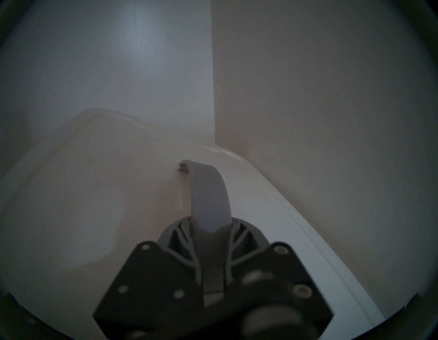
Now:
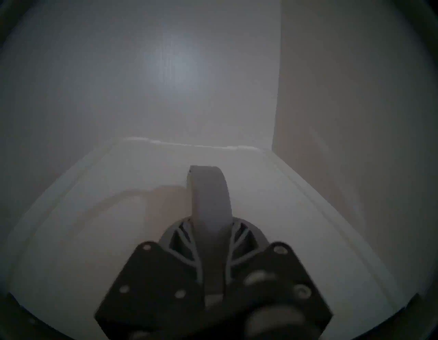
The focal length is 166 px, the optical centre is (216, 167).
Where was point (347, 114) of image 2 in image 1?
out of view
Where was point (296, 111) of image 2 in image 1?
[224, 10]
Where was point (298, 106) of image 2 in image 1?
[226, 4]
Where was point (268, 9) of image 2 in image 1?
out of view
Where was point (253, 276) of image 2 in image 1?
on the gripper
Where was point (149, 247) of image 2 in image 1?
on the gripper
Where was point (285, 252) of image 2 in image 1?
on the gripper
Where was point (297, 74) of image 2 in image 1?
out of view
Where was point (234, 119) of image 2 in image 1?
[162, 31]
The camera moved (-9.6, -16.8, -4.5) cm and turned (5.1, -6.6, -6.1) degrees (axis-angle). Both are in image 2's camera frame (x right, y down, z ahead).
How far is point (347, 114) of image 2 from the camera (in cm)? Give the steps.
In image 1: out of view, so can't triangulate
Depth ≈ 24.2 cm
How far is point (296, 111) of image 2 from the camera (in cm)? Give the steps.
In image 1: (224, 10)
Lens distortion: too large to triangulate
Depth ≈ 36.5 cm
